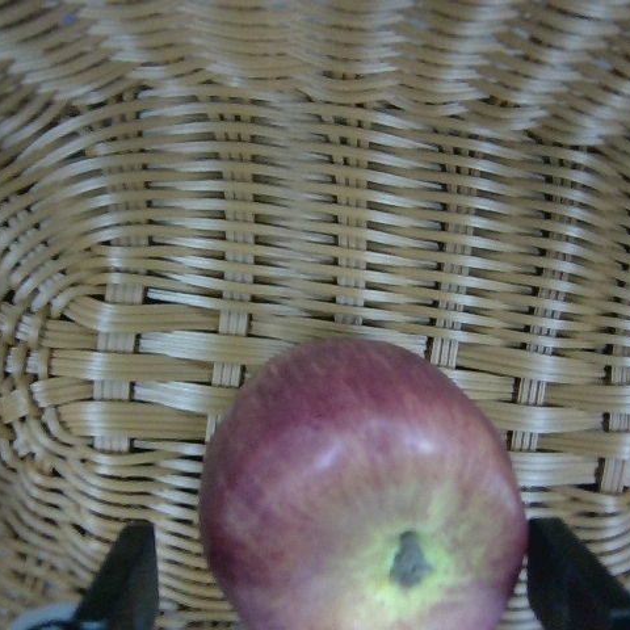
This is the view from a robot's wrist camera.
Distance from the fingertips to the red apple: 0.042 meters.
